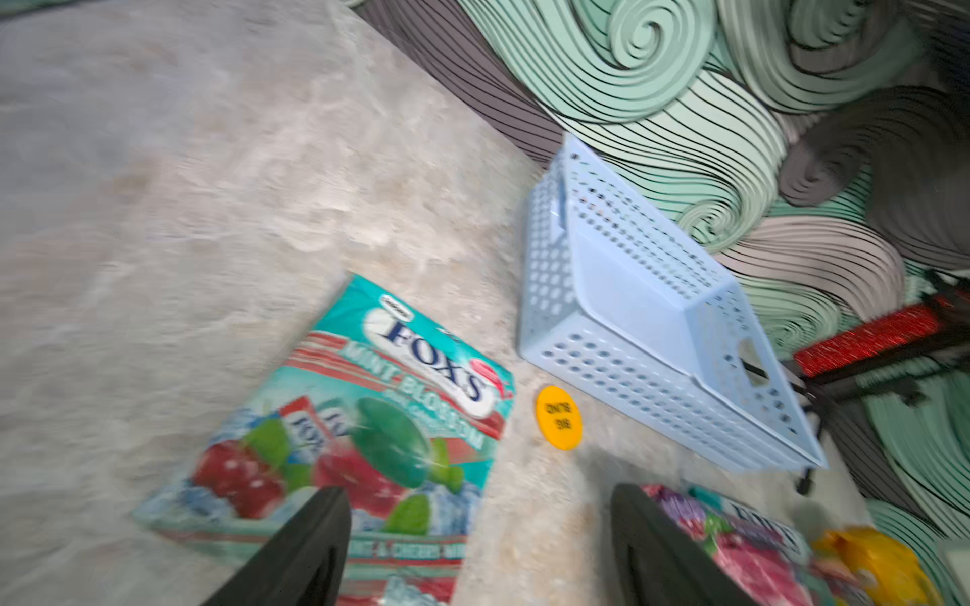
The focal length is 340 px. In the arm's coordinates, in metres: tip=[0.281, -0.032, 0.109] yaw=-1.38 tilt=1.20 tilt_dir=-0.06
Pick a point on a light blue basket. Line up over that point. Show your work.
Light blue basket: pixel (638, 320)
Going straight down, the gripper lands at: (378, 533)
Error right in the image ≈ 0.311 m
Error up in the image ≈ 0.238 m
Image right, in the arm's axes = (cos(yaw), sin(yaw)) = (cos(-1.38), sin(-1.38)) = (0.190, -0.982)
Image up, in the arm's axes = (-sin(yaw), cos(yaw)) = (0.982, 0.190)
Move = error right * image right + error up * image up = 0.311 * (0.190, -0.982) + 0.238 * (0.982, 0.190) = (0.293, -0.260) m
Goal = tip + move = (0.281, -0.032) + (0.293, -0.260) = (0.574, -0.292) m
Length of the move = sqrt(0.293^2 + (-0.260)^2) = 0.392 m
Lined up to begin with (within 0.02 m)? 0.392 >= 0.02, so no
